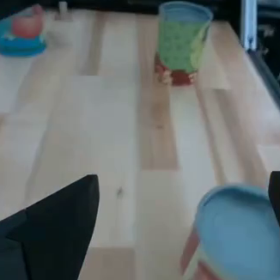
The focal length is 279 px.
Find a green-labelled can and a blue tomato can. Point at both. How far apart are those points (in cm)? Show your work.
Green-labelled can: at (183, 43), depth ≈ 32.8 cm
Blue tomato can: at (19, 34), depth ≈ 35.3 cm
Gap across the image ≈ 20.8 cm
Depth gap = 35.3 − 32.8 = 2.5 cm
Total distance = √(gap across the image² + depth gap²) = √(20.8² + 2.5²) = 20.9 cm
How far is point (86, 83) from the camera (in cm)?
35.2
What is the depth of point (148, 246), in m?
0.212
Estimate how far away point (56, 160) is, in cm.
25.9
